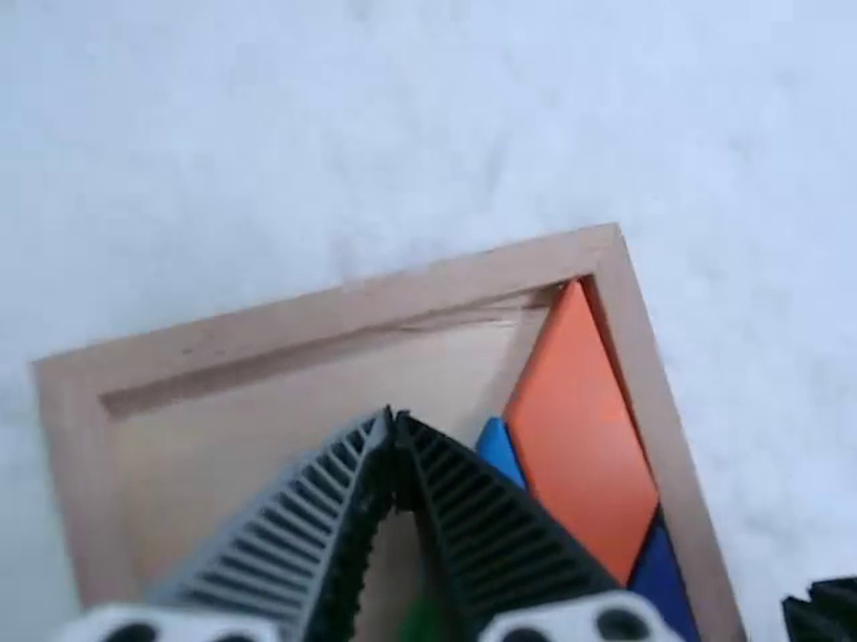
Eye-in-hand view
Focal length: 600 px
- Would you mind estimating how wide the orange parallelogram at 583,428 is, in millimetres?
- 26 mm
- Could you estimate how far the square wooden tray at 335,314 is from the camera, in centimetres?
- 12.5 cm
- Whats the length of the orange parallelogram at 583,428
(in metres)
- 0.051 m
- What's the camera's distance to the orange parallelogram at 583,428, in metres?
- 0.123 m
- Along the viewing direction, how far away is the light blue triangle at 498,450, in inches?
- 4.8 in
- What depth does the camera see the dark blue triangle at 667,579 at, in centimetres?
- 12.0 cm
